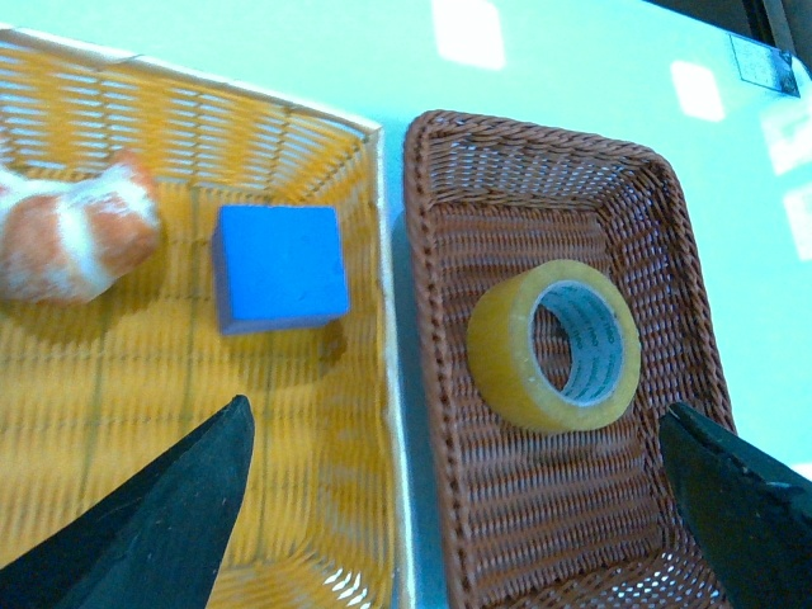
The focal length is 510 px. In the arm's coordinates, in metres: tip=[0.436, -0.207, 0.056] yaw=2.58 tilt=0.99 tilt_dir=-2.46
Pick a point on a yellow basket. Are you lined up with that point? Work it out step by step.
Yellow basket: at (111, 377)
Spot straight below the gripper: (243, 478)
Gap right in the image ≈ -0.073 m
Gap up in the image ≈ 0.046 m
Image right, in the arm's axes = (cos(yaw), sin(yaw)) = (cos(2.58), sin(2.58)) = (-0.846, 0.533)
Image up, in the arm's axes = (-sin(yaw), cos(yaw)) = (-0.533, -0.846)
Move = gap right · image right + gap up · image up = -0.073 · (-0.846, 0.533) + 0.046 · (-0.533, -0.846) = (0.037, -0.078) m
New position = tip + move = (0.436, -0.207) + (0.037, -0.078) = (0.473, -0.285) m
Length of the move = √(0.037² + (-0.078)²) = 0.086 m
Lined up (within 0.02 m)? 0.086 ≥ 0.02, so no
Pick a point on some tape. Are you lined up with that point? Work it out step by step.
Tape: at (593, 314)
Spot straight below the gripper: (243, 478)
Gap right in the image ≈ 0.213 m
Gap up in the image ≈ 0.116 m
Image right, in the arm's axes = (cos(yaw), sin(yaw)) = (cos(2.58), sin(2.58)) = (-0.846, 0.533)
Image up, in the arm's axes = (-sin(yaw), cos(yaw)) = (-0.533, -0.846)
Move = gap right · image right + gap up · image up = 0.213 · (-0.846, 0.533) + 0.116 · (-0.533, -0.846) = (-0.242, 0.015) m
New position = tip + move = (0.436, -0.207) + (-0.242, 0.015) = (0.194, -0.192) m
Length of the move = √((-0.242)² + 0.015²) = 0.242 m
Lined up (within 0.02 m)? 0.242 ≥ 0.02, so no
